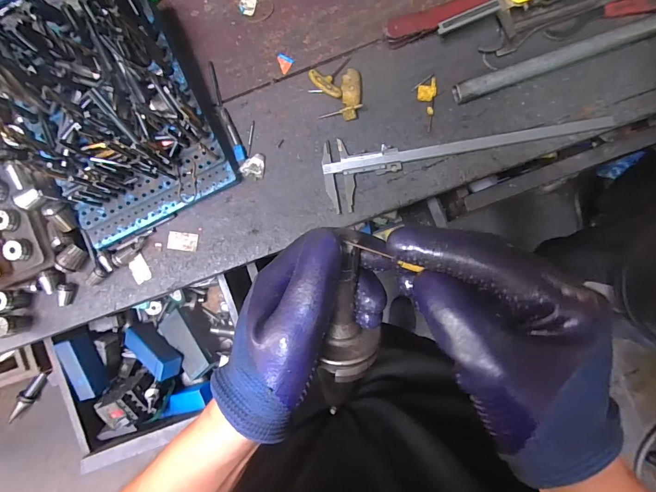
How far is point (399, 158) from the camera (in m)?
0.50
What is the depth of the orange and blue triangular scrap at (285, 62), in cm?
53.3
